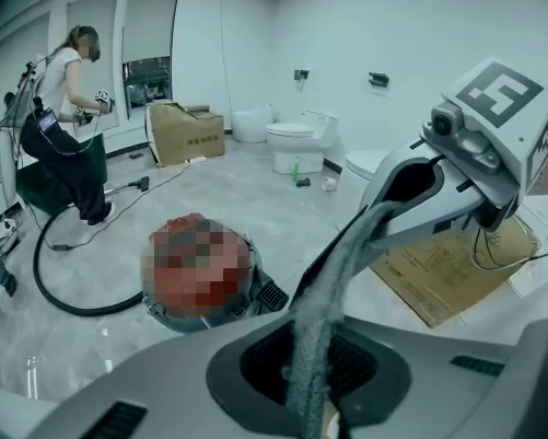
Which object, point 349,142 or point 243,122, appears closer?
point 349,142

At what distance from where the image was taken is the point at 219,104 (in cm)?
248.0

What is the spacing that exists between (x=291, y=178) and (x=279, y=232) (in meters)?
0.78

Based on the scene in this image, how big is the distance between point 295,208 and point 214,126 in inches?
55.16

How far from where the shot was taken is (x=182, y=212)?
3.657ft

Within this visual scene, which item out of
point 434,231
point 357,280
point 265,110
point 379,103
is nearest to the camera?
point 434,231

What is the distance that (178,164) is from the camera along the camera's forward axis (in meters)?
1.75

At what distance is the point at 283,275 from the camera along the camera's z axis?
0.79 metres

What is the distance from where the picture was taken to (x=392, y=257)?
67.6 cm

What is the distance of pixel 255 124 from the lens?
236.1cm

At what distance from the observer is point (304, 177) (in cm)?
168.1

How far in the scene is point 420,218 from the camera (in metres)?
0.09

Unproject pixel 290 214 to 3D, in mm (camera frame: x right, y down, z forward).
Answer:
(116, -40, 1176)

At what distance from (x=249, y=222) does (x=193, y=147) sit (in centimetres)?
131.1

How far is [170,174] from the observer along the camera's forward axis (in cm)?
156.8

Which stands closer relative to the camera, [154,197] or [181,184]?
[154,197]

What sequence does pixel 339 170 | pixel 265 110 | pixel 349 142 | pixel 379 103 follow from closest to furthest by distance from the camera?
pixel 379 103
pixel 349 142
pixel 339 170
pixel 265 110

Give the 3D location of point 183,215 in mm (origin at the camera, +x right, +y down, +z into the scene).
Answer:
(-628, -35, 1100)

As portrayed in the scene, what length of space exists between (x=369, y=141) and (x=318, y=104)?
0.86 meters

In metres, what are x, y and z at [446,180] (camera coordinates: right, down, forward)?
(0.124, -0.032, 0.081)

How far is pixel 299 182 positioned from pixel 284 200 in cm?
33.6

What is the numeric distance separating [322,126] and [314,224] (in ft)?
3.46

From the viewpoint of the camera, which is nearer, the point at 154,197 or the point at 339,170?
the point at 154,197
